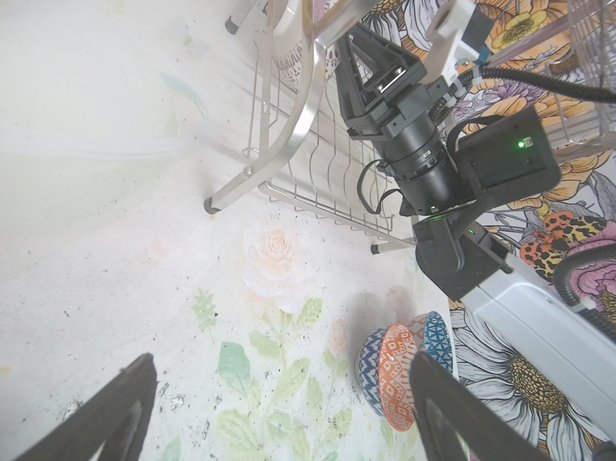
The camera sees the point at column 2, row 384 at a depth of 13.8 cm.
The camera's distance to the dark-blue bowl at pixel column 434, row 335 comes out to 50.5 cm.
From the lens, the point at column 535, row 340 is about 25.4 cm away.
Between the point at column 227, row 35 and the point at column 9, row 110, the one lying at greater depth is the point at column 227, row 35.
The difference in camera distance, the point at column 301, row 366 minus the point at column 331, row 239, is -8.6 cm.
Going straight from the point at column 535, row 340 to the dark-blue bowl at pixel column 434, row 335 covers 26.8 cm.
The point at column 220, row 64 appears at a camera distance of 29.5 cm.
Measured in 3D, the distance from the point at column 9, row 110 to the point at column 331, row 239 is 34.8 cm.
